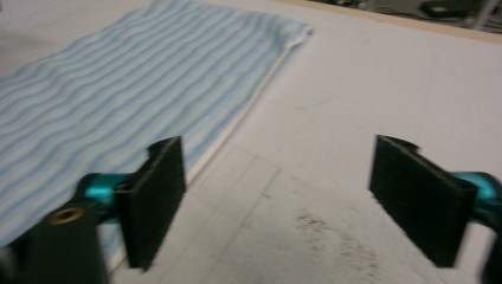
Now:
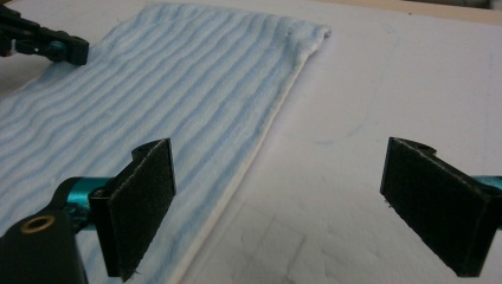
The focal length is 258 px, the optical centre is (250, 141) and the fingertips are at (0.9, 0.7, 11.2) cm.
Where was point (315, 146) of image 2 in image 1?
[293, 109]
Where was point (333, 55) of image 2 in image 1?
[314, 47]
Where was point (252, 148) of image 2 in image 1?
[243, 108]
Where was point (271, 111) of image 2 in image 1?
[260, 83]
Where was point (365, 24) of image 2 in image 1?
[342, 26]
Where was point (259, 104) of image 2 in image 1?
[251, 78]
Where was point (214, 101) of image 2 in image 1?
[214, 74]
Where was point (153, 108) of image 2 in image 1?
[162, 77]
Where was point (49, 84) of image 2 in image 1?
[69, 55]
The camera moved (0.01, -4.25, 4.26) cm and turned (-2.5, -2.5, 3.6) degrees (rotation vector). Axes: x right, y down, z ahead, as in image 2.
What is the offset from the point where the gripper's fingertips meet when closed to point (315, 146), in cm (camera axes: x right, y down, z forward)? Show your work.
In image 1: (293, 109)
Lens distortion: small
With the camera's turn undone = (293, 109) rotated by (2.5, 2.5, -3.6) degrees = (302, 94)
Shift in y = 94 − 146 = -52 px
Pixels from centre = 94 − 141 = -47 px
Depth = (focal length × move down − pixels from centre × move ahead) / shift = (258 × (-4.25) − (-47) × 4.26) / (-52) = (-1096.5 − (-200.22)) / (-52) = -896.28 / (-52) = 17.2 cm
Right of the camera = (x − centre x) × depth / focal length = (315 − 250) × 17.2 / 258 = 4.3 cm
Down from the camera = (y − centre y) × depth / focal length = (146 − 141) × 17.2 / 258 = 0.3 cm
From the fingertips = (right, down, depth) − fingertips = (4.3, 0.3, 17.2) − (0.9, 0.7, 11.2) = (3.4, -0.4, 6.0) cm
Would closing now pinch that exact spot? no
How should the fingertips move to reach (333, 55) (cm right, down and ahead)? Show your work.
In image 1: (314, 47)
Lens distortion: small
With the camera's turn undone = (314, 47) rotated by (2.5, 2.5, -3.6) degrees = (321, 29)
Shift in y = 29 − 55 = -26 px
Pixels from centre = 29 − 141 = -112 px
Depth = (focal length × move down − pixels from centre × move ahead) / shift = (258 × (-4.25) − (-112) × 4.26) / (-26) = (-1096.5 − (-477.12)) / (-26) = -619.38 / (-26) = 23.8 cm
Right of the camera = (x − centre x) × depth / focal length = (333 − 250) × 23.8 / 258 = 7.7 cm
Down from the camera = (y − centre y) × depth / focal length = (55 − 141) × 23.8 / 258 = -7.9 cm
From the fingertips = (right, down, depth) − fingertips = (7.7, -7.9, 23.8) − (0.9, 0.7, 11.2) = (6.8, -8.6, 12.6) cm
Would closing now pinch that exact spot? no
